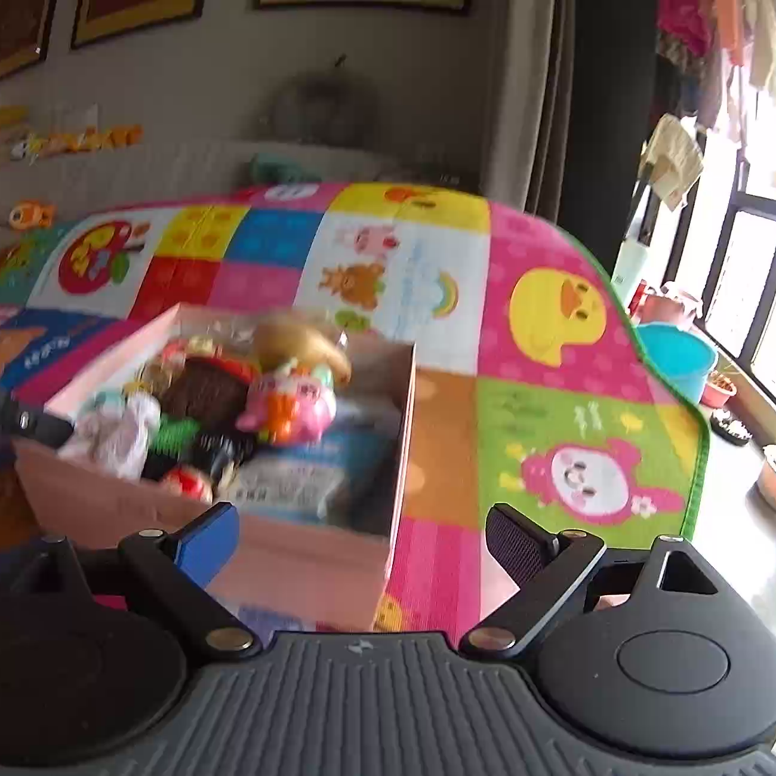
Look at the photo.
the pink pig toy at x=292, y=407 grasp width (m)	0.049
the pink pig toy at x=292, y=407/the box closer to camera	box
